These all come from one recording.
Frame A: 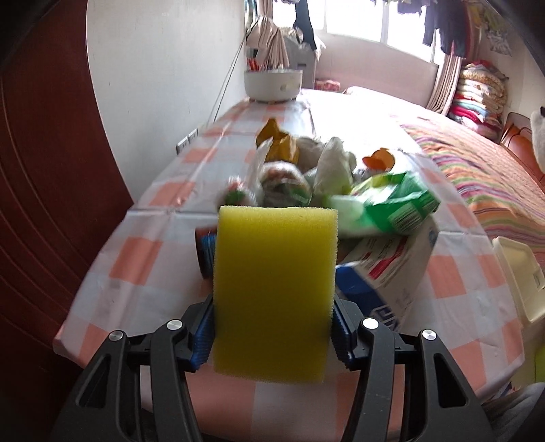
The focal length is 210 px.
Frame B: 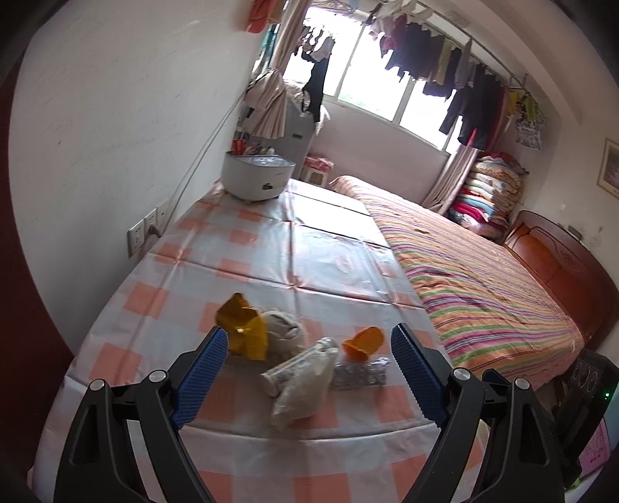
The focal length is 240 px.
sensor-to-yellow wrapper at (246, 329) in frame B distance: 23.4 cm
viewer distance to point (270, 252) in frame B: 45.8 cm
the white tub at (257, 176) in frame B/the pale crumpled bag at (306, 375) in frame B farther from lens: the white tub
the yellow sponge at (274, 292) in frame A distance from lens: 8.5 cm
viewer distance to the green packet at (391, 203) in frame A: 13.1 cm
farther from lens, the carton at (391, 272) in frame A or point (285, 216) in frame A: the carton at (391, 272) in frame A
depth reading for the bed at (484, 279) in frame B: 77.5 cm
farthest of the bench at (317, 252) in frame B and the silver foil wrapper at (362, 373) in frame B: the bench
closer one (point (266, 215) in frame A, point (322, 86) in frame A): point (266, 215) in frame A
